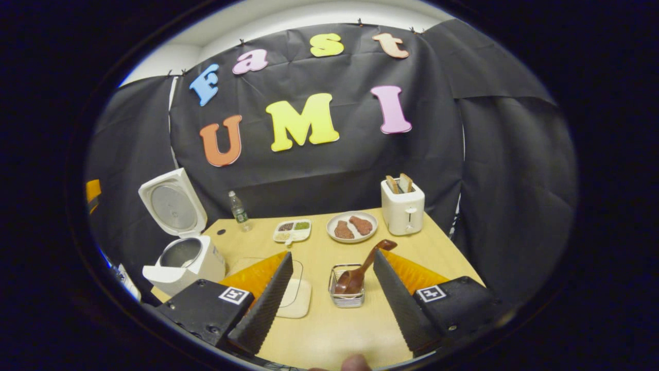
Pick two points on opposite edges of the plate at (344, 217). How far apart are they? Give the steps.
True size: about 20.2 cm
Edges: (326, 227), (377, 227)
Apparent size = 377 - 326 = 51 px
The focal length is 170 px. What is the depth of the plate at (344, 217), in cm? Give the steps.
Distance from the camera = focal length * true size / apparent size = 170 * 20.2 / 51 = 67.3 cm
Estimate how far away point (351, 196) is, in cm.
87.0
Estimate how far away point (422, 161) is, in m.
0.804
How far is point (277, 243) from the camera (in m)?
0.607
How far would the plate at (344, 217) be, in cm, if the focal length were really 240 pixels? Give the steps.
Distance from the camera = focal length * true size / apparent size = 240 * 20.2 / 51 = 95.1 cm
